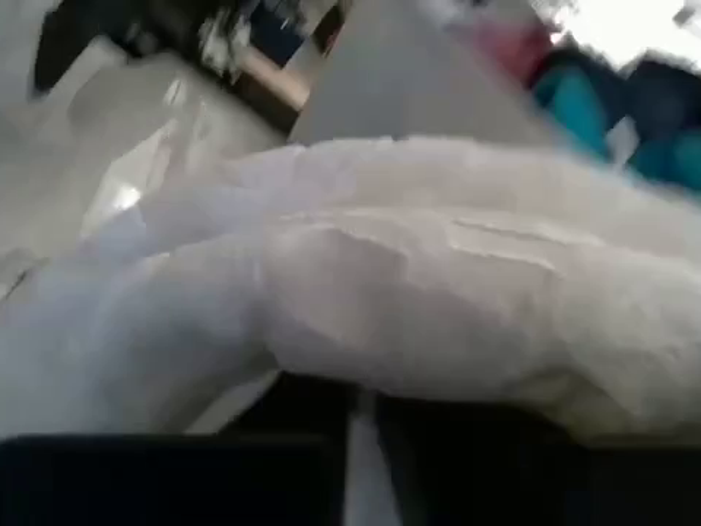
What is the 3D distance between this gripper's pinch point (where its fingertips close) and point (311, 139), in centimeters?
43.4

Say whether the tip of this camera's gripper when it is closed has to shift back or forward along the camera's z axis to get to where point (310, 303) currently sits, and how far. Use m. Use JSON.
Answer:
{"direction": "back", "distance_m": 0.042}

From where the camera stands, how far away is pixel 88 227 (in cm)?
28.6

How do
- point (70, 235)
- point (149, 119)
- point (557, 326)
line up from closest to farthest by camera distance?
point (557, 326)
point (70, 235)
point (149, 119)

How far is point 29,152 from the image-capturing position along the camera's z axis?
0.29 meters

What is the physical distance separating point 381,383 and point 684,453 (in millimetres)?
38

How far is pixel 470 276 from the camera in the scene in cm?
6.5

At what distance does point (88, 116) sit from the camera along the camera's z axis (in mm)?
349

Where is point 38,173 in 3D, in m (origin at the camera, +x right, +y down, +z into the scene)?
(-0.199, -0.057, 0.285)

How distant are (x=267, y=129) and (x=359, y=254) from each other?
1.822 feet

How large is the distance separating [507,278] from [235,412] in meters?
0.04

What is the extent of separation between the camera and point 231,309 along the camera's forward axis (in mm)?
71

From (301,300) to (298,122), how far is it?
524 millimetres

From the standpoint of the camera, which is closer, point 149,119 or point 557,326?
point 557,326

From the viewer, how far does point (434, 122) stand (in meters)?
0.33

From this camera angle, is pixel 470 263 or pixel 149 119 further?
pixel 149 119

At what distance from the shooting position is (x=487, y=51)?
34.5 centimetres

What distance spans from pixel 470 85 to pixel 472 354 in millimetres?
275

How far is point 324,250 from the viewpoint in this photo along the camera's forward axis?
69 mm

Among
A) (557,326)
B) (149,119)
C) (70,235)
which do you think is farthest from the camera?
(149,119)

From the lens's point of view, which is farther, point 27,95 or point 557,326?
point 27,95

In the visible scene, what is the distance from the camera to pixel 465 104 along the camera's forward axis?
304mm

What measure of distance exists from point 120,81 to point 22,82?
0.10 metres

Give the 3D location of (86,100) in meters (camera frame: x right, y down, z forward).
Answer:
(-0.212, -0.131, 0.361)

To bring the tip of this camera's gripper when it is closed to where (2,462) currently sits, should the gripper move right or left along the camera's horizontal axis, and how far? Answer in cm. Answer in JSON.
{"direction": "left", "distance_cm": 2.7}

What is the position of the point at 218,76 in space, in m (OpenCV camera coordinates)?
(-0.164, -0.230, 0.573)

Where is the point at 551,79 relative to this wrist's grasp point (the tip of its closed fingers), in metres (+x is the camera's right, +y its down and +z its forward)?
(0.130, -0.140, 0.212)
